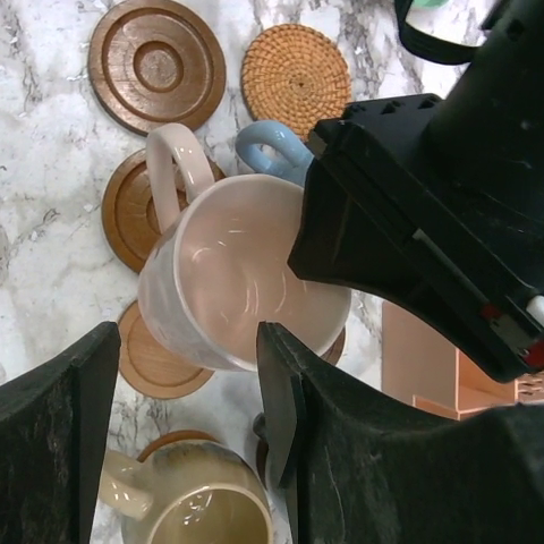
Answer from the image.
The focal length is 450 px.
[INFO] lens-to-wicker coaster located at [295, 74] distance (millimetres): 390
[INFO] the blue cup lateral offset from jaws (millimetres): 68 to the right
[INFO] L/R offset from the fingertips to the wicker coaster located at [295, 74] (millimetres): 88 to the right
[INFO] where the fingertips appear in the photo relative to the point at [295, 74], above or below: below
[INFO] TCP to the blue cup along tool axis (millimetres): 179
